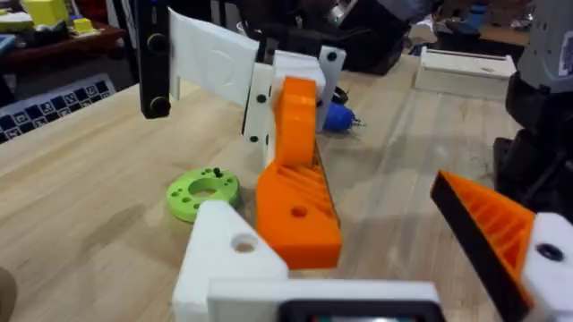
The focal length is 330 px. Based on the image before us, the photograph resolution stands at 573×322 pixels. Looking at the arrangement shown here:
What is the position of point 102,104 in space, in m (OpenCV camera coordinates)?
(-0.353, -0.117, 0.634)

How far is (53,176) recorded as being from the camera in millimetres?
454

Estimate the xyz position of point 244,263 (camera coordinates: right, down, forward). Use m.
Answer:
(-0.015, 0.038, 0.126)

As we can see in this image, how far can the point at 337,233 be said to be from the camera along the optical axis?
150 mm

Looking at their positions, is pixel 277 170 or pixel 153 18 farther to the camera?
pixel 153 18

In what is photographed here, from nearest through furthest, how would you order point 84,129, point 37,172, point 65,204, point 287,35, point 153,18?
1. point 287,35
2. point 153,18
3. point 65,204
4. point 37,172
5. point 84,129

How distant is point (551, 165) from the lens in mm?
376

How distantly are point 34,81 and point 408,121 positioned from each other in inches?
142.25

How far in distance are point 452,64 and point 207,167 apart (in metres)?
0.557

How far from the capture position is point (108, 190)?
432 mm

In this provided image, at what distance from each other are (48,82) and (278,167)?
3677mm

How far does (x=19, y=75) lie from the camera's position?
3.151 meters

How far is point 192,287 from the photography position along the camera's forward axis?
115 mm

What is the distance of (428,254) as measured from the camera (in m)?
0.355

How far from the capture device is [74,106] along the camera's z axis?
1.485 m

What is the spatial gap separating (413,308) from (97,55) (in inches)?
171.04

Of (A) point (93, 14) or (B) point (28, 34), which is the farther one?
(A) point (93, 14)
